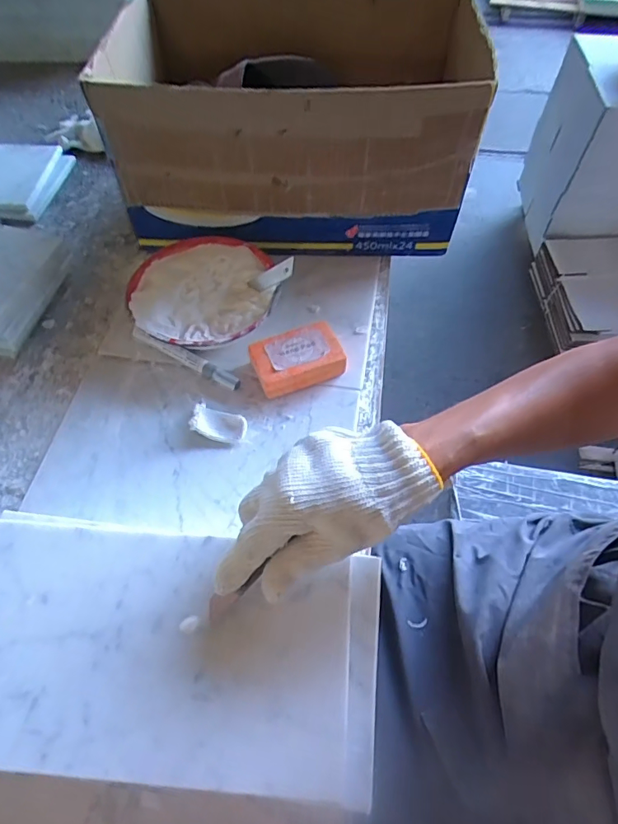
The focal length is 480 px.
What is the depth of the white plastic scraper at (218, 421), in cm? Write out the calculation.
Edge pixels: (190, 418), (245, 435)
Actual size ≈ 5.8 cm
Size in pixels = sqrt((245 - 190)^2 + (435 - 418)^2) = 58 px
Depth = focal length * actual size / size in pixels = 480 * 5.8 / 58 = 48.0 cm
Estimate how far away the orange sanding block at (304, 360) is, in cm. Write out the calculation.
Edge pixels: (255, 374), (341, 345)
Actual size ≈ 9.8 cm
Size in pixels = sqrt((341 - 255)^2 + (374 - 345)^2) = 91 px
Depth = focal length * actual size / size in pixels = 480 * 9.8 / 91 = 51.7 cm
